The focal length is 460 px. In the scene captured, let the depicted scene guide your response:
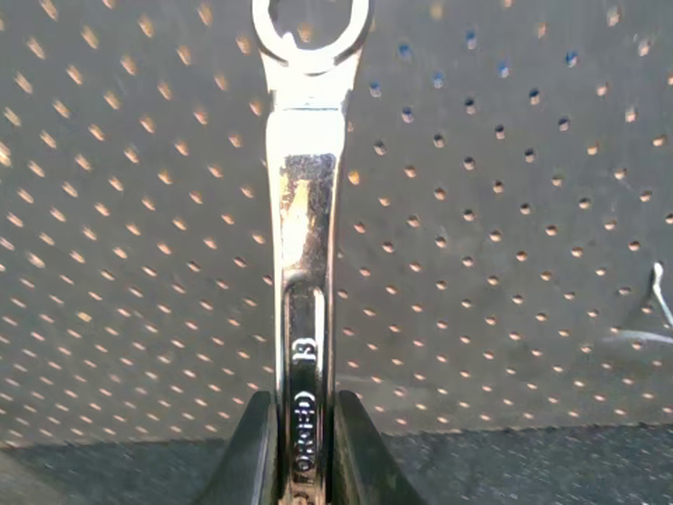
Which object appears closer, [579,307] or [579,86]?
[579,86]

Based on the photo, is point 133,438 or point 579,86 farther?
point 133,438

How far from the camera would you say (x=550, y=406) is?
28.9 centimetres

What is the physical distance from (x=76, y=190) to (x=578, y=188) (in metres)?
0.242

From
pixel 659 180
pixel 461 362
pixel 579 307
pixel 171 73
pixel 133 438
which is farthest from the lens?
pixel 133 438

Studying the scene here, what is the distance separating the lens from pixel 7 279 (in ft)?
0.814

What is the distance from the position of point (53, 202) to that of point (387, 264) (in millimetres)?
177

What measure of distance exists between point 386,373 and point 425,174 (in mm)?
127

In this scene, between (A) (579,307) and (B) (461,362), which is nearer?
(A) (579,307)

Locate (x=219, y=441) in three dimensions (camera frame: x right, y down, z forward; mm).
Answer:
(-83, 134, 314)

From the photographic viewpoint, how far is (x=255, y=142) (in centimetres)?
20.7

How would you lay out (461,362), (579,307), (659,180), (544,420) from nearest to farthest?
(659,180) < (579,307) < (461,362) < (544,420)

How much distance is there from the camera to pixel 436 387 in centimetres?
28.3

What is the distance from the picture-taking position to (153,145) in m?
0.208

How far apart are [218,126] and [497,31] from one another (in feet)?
0.401

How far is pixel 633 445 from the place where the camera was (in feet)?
0.933

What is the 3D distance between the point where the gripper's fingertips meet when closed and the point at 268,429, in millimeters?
13

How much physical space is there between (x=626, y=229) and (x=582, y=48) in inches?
3.51

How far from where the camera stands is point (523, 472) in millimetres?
277

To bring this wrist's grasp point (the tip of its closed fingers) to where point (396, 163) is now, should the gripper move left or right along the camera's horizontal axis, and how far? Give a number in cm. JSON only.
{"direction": "right", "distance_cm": 3.6}

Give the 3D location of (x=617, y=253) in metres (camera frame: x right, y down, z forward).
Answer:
(0.136, 0.000, 0.234)

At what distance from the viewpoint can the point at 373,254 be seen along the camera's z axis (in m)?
0.237

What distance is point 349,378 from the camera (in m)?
0.281

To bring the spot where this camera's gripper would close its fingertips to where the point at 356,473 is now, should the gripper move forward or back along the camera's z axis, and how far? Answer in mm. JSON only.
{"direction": "back", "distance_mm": 29}

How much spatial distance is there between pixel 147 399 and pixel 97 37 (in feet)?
0.734

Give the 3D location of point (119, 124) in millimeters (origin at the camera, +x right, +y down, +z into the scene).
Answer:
(-101, -60, 203)

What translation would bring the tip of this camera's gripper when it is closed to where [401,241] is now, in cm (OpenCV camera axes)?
(4.1, -4.1, 13.7)
